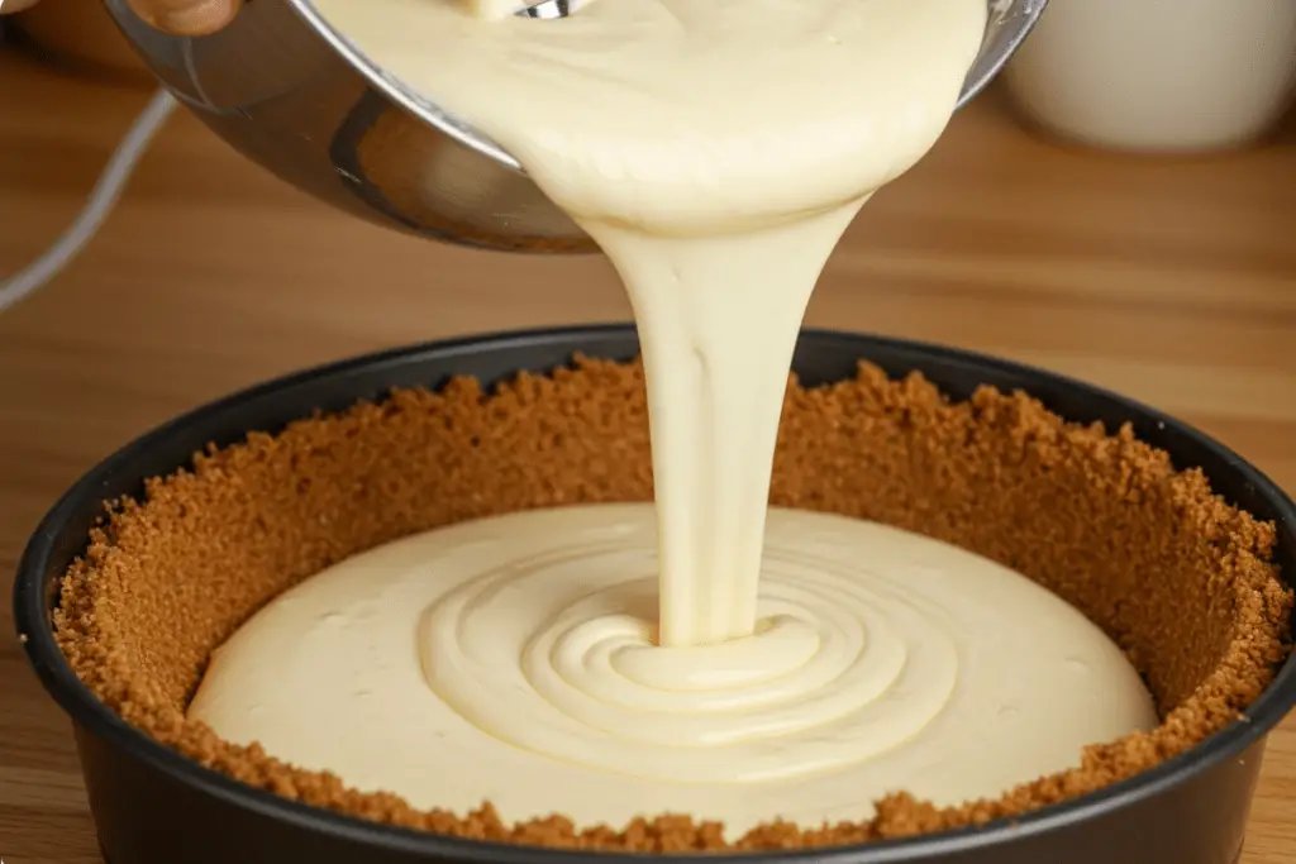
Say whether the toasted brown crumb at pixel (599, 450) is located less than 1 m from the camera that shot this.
Yes.

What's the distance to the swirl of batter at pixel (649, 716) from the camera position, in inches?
19.3 in.

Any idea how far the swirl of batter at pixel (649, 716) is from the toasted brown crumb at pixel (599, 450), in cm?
10.9 cm.

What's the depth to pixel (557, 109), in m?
0.466 m.

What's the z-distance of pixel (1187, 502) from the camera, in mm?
524 mm.

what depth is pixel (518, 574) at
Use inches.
21.6 in.

